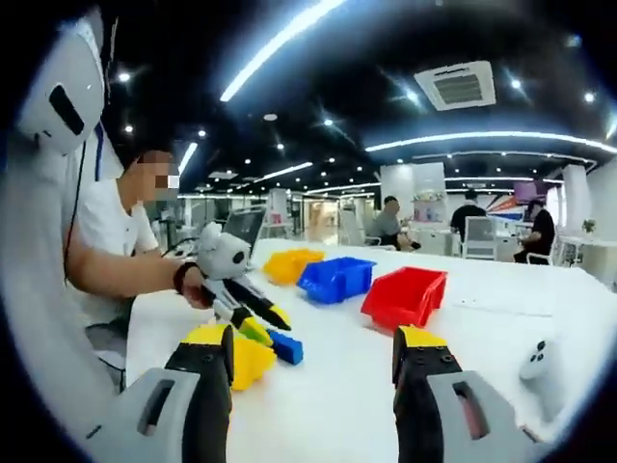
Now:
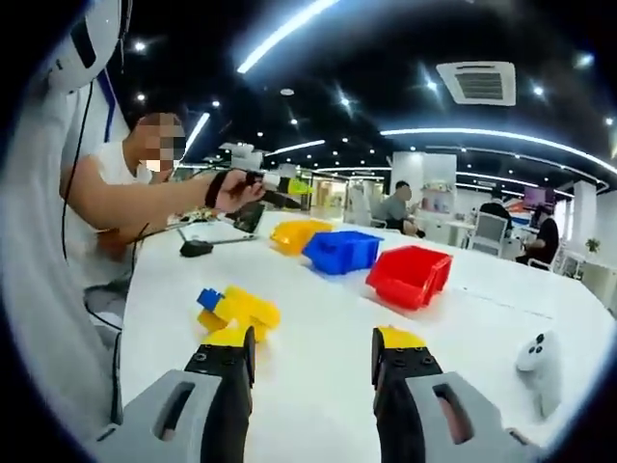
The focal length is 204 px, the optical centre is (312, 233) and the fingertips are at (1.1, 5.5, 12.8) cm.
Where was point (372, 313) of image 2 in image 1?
[370, 341]
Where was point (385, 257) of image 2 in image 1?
[378, 283]
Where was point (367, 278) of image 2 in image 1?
[362, 307]
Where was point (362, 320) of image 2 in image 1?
[361, 350]
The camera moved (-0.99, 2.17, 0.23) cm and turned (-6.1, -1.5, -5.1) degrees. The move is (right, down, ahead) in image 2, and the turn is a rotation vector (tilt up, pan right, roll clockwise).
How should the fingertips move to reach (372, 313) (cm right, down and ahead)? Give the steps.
In image 1: (370, 341)
Lens distortion: too large to triangulate
Depth by eye ≈ 29.3 cm
Right of the camera ≈ 9.4 cm
Down from the camera ≈ 12.5 cm
Offset = (right, down, depth) − fingertips = (9.4, 12.5, 29.3) − (1.1, 5.5, 12.8) = (8.3, 7.0, 16.5) cm
Between the fingers? no
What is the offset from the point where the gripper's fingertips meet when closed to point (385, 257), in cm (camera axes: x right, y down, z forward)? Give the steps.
In image 1: (378, 283)
Lens distortion: too large to triangulate
Depth by eye ≈ 35.7 cm
Right of the camera ≈ 13.3 cm
Down from the camera ≈ 4.4 cm
Offset = (right, down, depth) − fingertips = (13.3, 4.4, 35.7) − (1.1, 5.5, 12.8) = (12.2, -1.1, 22.9) cm
Between the fingers? no
